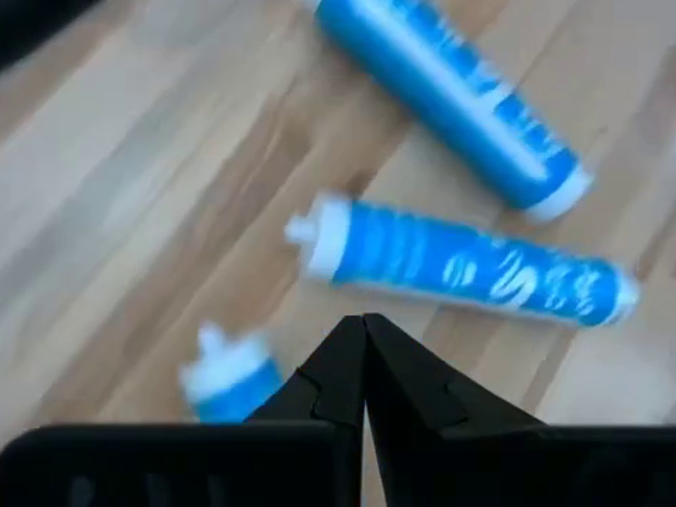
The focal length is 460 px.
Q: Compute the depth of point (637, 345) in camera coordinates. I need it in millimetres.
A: 380 millimetres
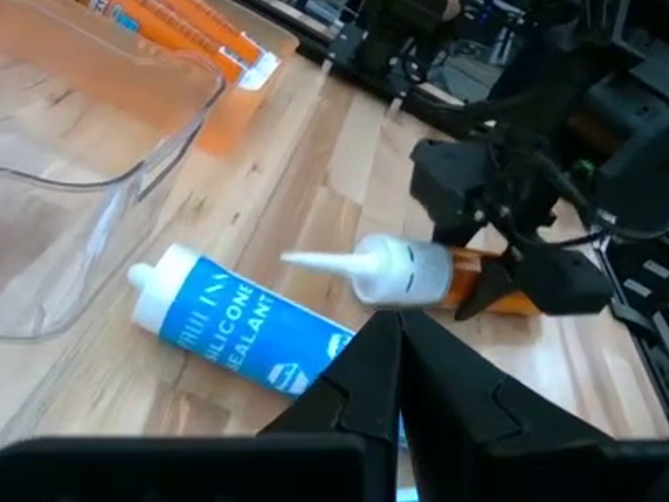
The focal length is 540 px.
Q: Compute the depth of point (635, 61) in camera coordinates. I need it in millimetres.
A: 285 millimetres
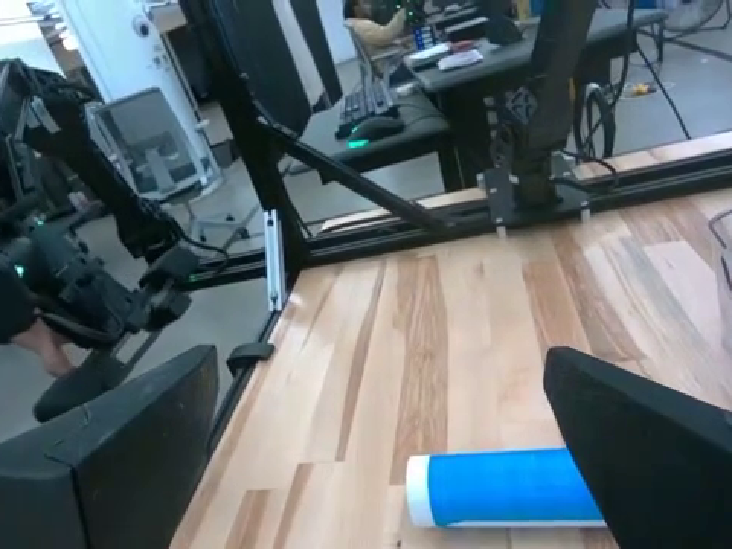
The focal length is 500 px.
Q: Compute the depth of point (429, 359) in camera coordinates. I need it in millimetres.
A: 503 millimetres
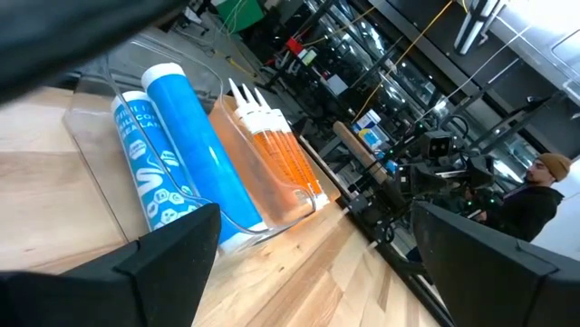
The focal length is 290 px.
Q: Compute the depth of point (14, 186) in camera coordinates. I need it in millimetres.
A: 229 millimetres
